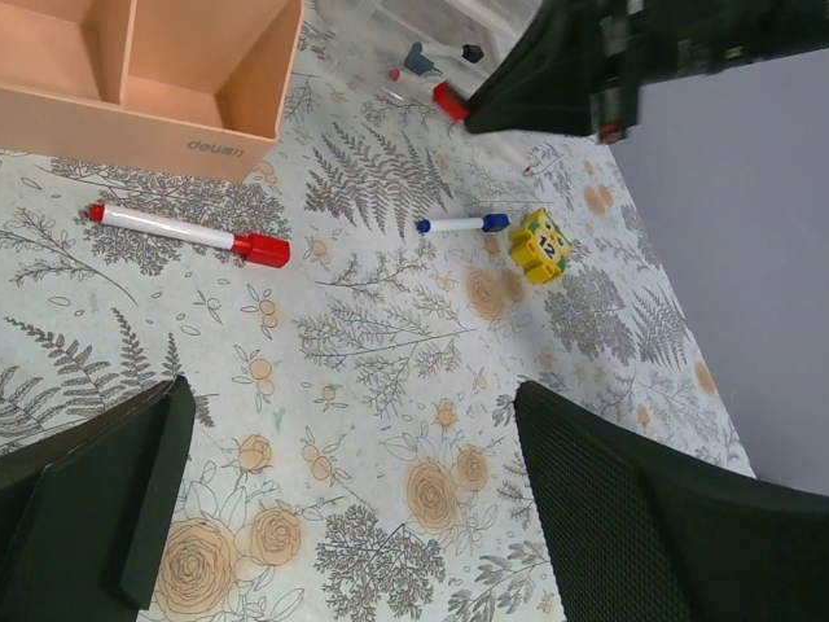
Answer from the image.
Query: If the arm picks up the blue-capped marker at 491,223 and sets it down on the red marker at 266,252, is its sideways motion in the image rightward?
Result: no
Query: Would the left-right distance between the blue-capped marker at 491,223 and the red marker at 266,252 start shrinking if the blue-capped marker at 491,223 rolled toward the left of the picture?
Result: yes
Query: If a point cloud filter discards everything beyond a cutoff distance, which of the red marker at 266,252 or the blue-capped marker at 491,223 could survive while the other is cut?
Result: the red marker
